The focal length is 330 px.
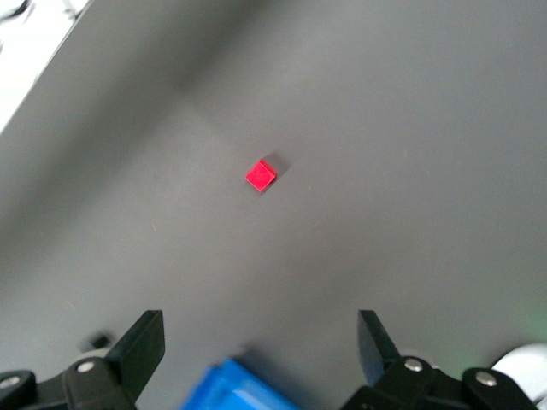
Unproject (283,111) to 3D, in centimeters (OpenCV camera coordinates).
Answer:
(1.2, -15.2, 52.9)

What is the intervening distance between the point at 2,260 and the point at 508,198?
0.94 metres

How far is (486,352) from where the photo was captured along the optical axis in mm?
606

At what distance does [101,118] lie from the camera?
55.9 cm

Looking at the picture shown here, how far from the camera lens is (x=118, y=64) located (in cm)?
53.2

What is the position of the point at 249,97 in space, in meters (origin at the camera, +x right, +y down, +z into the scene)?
(-0.041, -0.174, 0.528)

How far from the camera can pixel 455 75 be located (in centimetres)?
49.0

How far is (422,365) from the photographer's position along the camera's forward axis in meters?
0.10

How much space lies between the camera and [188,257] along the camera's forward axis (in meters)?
0.61

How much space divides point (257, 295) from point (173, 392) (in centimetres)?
30.7

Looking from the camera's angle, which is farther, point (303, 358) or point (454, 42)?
point (303, 358)

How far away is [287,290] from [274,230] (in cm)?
12.0

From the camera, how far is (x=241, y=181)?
1.857 feet

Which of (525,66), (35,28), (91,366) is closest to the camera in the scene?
(91,366)

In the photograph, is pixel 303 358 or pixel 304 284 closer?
pixel 304 284

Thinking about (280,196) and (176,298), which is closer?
(280,196)

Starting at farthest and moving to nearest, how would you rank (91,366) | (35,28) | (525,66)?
(35,28), (525,66), (91,366)

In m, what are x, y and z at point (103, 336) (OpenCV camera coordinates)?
(-0.357, 0.270, 0.681)

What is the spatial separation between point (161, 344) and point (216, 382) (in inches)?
22.20

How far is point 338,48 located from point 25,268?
0.72 metres

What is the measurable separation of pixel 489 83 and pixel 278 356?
598 mm

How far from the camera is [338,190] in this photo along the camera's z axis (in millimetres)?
555

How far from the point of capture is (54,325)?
0.69m
